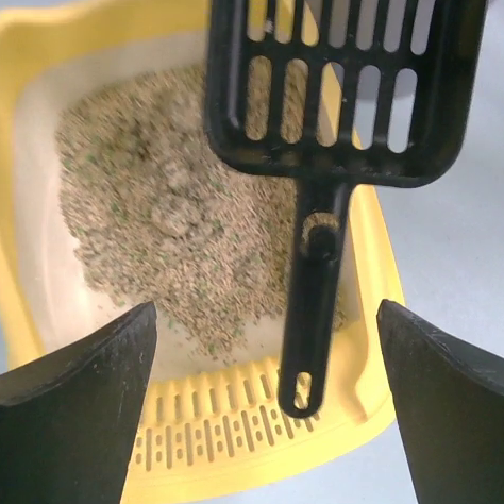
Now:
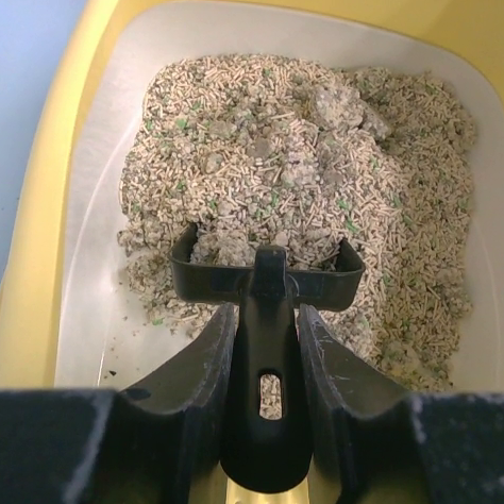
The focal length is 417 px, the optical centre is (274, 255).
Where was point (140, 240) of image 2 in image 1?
[91, 252]
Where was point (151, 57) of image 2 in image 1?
[46, 117]
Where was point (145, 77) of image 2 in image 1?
[48, 130]
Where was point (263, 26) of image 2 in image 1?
[115, 61]
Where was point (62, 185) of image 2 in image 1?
[4, 258]
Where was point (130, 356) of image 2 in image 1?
hidden
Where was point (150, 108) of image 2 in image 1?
[62, 152]
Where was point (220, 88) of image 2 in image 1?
[106, 121]
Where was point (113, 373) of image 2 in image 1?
hidden
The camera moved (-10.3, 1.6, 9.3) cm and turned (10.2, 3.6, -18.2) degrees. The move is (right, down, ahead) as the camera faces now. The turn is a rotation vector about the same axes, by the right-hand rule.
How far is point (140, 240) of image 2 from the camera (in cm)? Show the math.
Same point in image 1: (91, 252)
Lens distortion: small
Without the rotation = (91, 252) rotated by (-10.2, -3.6, 18.2) degrees = (57, 263)
Disparity in x = 57 - 140 = -83 px
Pixels from centre = 57 - 274 = -217 px
Depth = (focal length · move right - pixels from centre · move ahead) / disparity = (417 · (-10.3) - (-217) · 9.3) / (-83) = (-4295.1 - (-2018.1)) / (-83) = -2277 / (-83) = 27.4 cm
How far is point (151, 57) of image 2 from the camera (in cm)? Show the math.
Same point in image 1: (46, 117)
Lens distortion: small
Without the rotation = (46, 117) rotated by (-10.2, -3.6, 18.2) degrees = (68, 126)
Disparity in x = 68 - 151 = -83 px
Pixels from centre = 68 - 274 = -206 px
Depth = (focal length · move right - pixels from centre · move ahead) / disparity = (417 · (-10.3) - (-206) · 9.3) / (-83) = (-4295.1 - (-1915.8)) / (-83) = -2379.3 / (-83) = 28.7 cm
